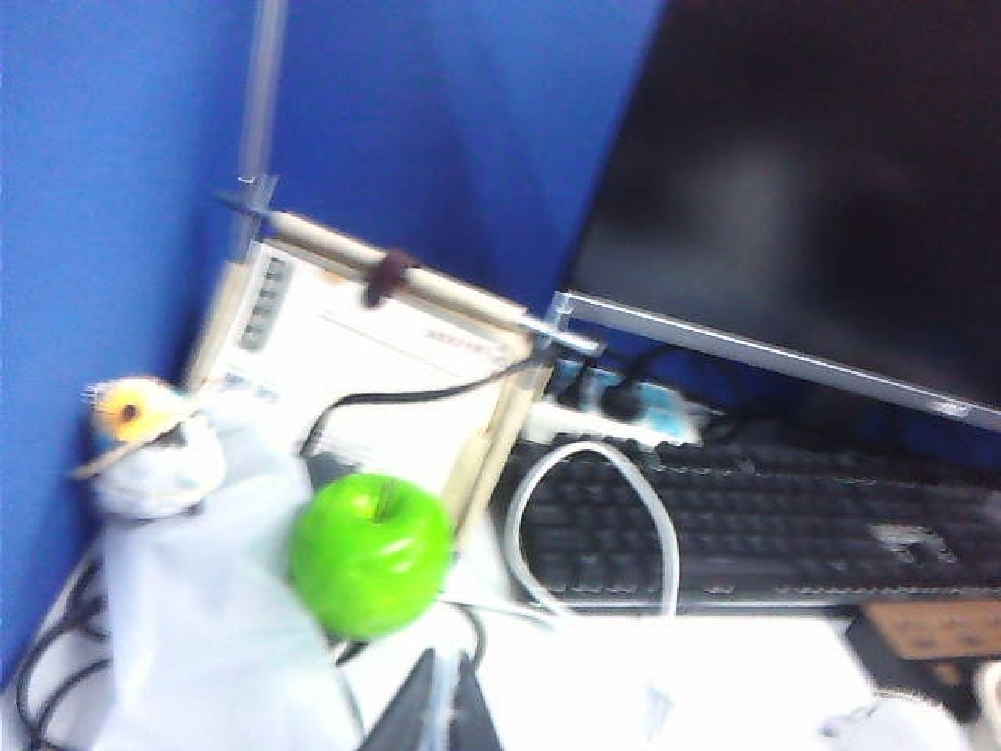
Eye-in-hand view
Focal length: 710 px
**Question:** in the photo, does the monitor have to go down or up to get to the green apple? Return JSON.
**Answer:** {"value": "down"}

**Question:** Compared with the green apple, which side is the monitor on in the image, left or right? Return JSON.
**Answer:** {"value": "right"}

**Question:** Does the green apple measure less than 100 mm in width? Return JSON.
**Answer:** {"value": true}

